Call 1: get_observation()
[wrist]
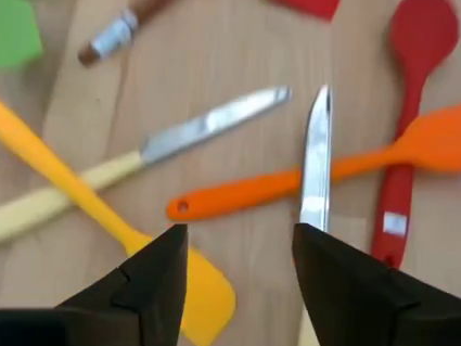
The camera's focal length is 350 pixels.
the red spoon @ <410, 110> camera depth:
9 inches
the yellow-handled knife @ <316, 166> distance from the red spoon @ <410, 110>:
3 inches
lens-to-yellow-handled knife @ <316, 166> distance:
8 inches
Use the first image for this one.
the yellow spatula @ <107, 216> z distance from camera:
8 inches
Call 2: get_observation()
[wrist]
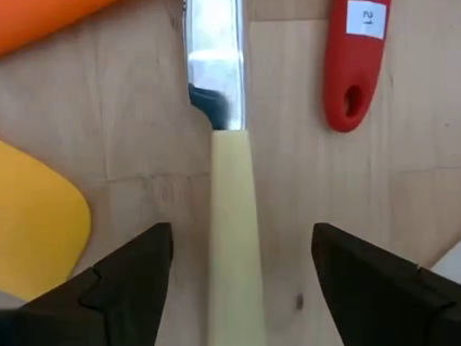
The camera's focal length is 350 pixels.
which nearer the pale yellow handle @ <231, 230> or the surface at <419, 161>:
The pale yellow handle @ <231, 230>
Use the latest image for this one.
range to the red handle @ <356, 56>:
4 inches
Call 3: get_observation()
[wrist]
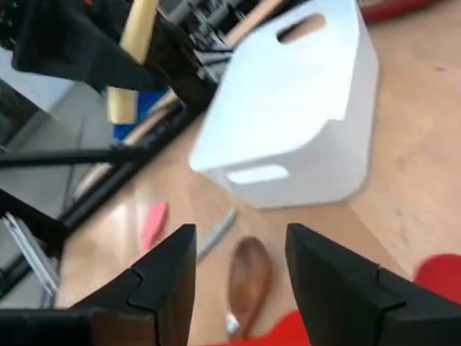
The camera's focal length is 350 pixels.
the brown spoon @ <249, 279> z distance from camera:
12 inches
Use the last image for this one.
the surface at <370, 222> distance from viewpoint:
11 inches
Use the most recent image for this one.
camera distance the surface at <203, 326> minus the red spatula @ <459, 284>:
5 inches
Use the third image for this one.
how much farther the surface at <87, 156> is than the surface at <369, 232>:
11 inches
